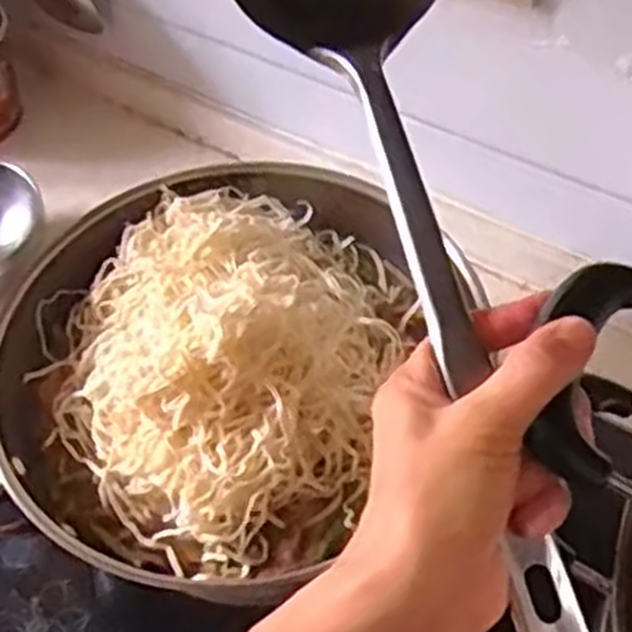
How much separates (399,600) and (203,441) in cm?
24.8

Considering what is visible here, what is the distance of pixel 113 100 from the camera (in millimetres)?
958

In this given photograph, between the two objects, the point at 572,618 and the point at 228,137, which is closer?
the point at 572,618

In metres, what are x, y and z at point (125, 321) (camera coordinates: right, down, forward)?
(-0.125, 0.003, 0.592)

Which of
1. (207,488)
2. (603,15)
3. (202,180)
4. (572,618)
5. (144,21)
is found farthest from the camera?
(144,21)

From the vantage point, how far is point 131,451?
539mm

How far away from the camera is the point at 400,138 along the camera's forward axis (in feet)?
1.205

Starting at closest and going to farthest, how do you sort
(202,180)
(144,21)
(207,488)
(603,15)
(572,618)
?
(572,618)
(207,488)
(603,15)
(202,180)
(144,21)

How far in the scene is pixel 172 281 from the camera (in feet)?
1.943

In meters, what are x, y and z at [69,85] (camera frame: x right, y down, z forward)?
(-0.264, -0.247, 0.961)

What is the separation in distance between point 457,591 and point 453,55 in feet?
1.494

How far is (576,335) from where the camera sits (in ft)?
1.059

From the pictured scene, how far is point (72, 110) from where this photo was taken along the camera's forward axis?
957 millimetres

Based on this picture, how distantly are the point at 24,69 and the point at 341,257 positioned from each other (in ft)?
1.648

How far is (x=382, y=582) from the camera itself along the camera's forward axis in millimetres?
294

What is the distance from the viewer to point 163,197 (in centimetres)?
65.0

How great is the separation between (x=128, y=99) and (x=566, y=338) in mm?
739

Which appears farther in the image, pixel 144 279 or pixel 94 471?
pixel 144 279

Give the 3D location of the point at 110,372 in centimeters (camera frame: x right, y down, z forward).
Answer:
(-12.3, 3.3, 54.1)

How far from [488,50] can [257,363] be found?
11.84 inches

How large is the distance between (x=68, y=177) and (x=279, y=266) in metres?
0.369

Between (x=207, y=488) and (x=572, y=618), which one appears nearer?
(x=572, y=618)

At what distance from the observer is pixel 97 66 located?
3.095 ft
